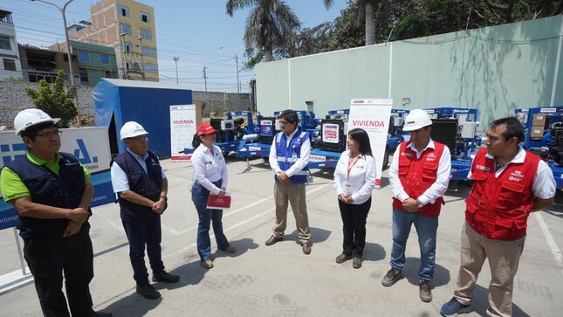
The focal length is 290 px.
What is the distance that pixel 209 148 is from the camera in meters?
3.39

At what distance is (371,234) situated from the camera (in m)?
4.29

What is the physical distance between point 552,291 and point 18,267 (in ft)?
19.7

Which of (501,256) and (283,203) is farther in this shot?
(283,203)

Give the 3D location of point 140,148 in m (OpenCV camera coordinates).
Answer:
(-1.35, -0.10, 2.76)

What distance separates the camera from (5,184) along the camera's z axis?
203cm

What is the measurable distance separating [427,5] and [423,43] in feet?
19.9

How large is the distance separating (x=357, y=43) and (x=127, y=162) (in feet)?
71.5

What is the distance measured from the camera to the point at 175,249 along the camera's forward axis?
13.2 ft

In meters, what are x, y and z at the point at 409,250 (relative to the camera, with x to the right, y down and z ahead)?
(1.67, 1.20, 3.78)

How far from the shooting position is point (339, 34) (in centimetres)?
2202

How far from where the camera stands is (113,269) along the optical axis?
3514mm

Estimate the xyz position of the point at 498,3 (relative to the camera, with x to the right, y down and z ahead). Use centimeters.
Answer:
(1119, -795, 1491)

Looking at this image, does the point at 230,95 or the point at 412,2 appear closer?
the point at 412,2

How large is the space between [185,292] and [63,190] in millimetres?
1554

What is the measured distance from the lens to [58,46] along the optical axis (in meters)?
47.1

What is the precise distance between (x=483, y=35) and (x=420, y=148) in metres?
12.3

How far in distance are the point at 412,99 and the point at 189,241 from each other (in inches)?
497

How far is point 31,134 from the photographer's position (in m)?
2.12

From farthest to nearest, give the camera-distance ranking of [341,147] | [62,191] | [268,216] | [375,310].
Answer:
[341,147] > [268,216] > [375,310] > [62,191]

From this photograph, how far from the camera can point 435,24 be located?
17.3m

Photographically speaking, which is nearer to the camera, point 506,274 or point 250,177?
point 506,274

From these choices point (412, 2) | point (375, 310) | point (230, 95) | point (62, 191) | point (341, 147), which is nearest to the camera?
point (62, 191)
